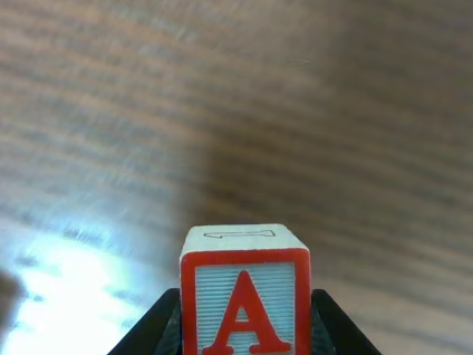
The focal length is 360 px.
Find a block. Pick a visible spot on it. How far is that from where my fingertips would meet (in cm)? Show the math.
Where the fingertips would meet: pixel (240, 308), depth ≈ 9.5 cm
Block: pixel (244, 270), depth ≈ 7.8 cm
Forward = object depth - fingertip depth = 7.8 - 9.5 = -1.7 cm
Right of the fingertips ≈ 0.1 cm
Down from the fingertips ≈ -1.4 cm
Total distance = √(forward² + right² + down²) = √((-1.7)² + 0.1² + (-1.4)²) = 2.2 cm
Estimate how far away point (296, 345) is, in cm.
8.0
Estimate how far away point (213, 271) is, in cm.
7.8
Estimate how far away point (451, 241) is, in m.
0.117
